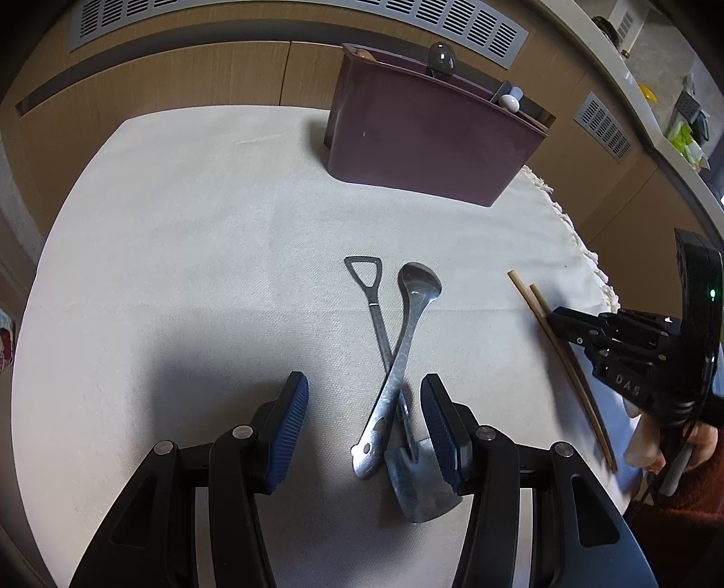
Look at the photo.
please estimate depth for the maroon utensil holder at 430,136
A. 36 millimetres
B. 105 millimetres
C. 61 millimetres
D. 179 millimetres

D

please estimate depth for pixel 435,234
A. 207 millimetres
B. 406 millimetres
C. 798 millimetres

A

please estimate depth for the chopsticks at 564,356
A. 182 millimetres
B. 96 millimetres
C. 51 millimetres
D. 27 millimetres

A

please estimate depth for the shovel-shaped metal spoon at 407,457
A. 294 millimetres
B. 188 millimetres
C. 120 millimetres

C

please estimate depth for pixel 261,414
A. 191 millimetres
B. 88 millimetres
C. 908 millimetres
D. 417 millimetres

B

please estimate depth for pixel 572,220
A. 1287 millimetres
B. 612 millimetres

B

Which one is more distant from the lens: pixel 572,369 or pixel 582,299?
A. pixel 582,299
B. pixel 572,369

A

